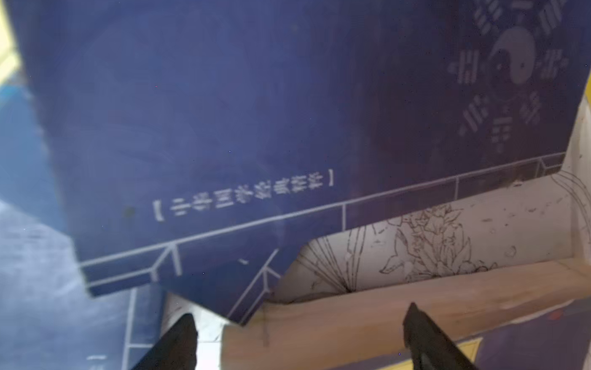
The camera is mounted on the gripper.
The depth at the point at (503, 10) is 0.095 meters.
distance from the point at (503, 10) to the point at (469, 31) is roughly 0.016 meters
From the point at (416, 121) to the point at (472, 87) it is 0.026 meters.
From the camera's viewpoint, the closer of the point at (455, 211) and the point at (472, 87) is the point at (472, 87).
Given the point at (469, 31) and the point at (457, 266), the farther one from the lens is the point at (457, 266).
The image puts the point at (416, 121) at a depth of 0.098 meters.
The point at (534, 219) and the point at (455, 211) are 0.049 meters apart.
